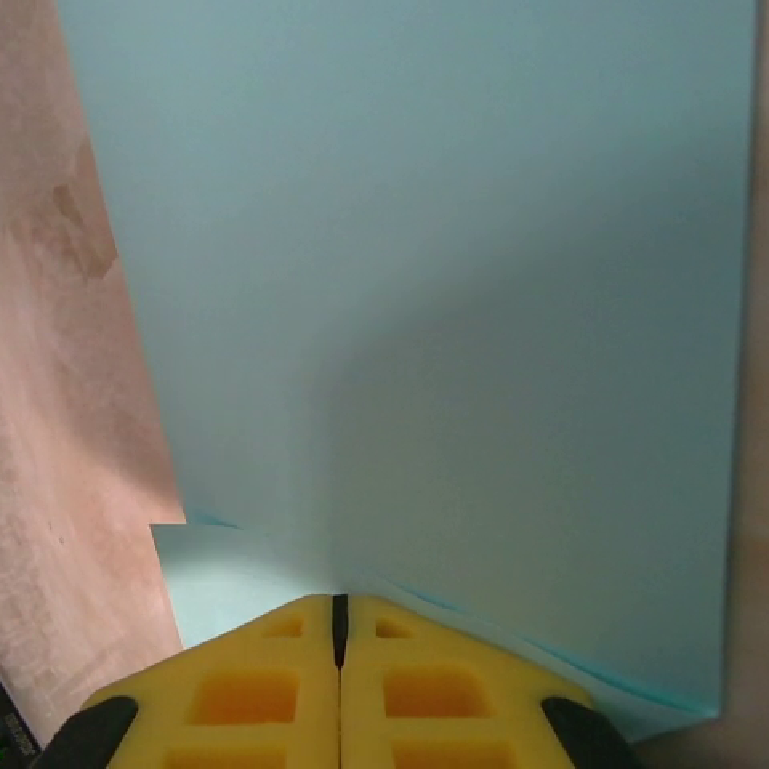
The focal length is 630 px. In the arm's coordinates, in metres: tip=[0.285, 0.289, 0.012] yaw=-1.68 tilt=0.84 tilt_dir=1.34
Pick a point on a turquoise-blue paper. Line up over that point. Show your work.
Turquoise-blue paper: at (430, 239)
Going straight down, the gripper lands at: (358, 620)
Gap right in the image ~ 0.011 m
Gap up in the image ~ 0.058 m
Image right, in the arm's axes = (cos(yaw), sin(yaw)) = (cos(-1.68), sin(-1.68)) = (-0.109, -0.994)
Image up, in the arm's axes = (-sin(yaw), cos(yaw)) = (0.994, -0.109)
Move = gap right * image right + gap up * image up = 0.011 * (-0.109, -0.994) + 0.058 * (0.994, -0.109) = (0.056, -0.017) m
New position = tip + move = (0.285, 0.289) + (0.056, -0.017) = (0.341, 0.272) m
Length of the move = sqrt(0.056**2 + (-0.017)**2) = 0.059 m
Lined up to begin with (within 0.02 m)? 0.059 >= 0.02, so no
